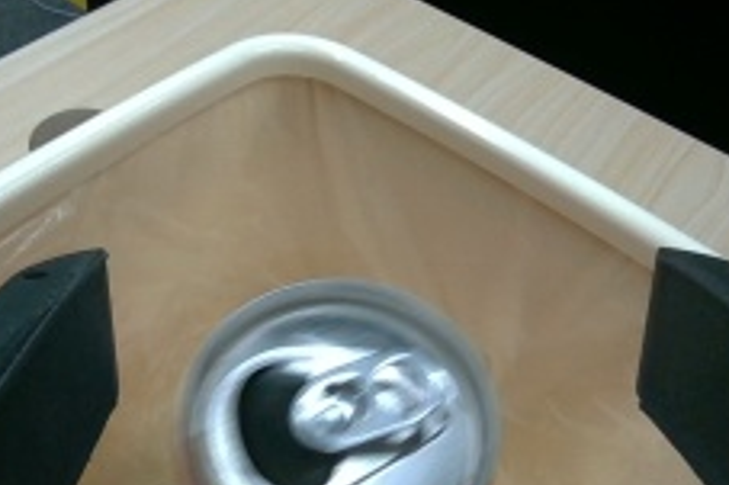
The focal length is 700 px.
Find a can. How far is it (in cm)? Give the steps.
Location: (338, 409)
Edge pixels: (184, 451), (496, 451)
Apparent span = 496 - 184 = 312 px
Actual span ~ 5.3 cm
Depth = focal length * actual span / apparent span = 700 * 5.3 / 312 = 11.9 cm
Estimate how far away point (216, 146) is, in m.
0.200
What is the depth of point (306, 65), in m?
0.197
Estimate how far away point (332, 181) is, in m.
0.221
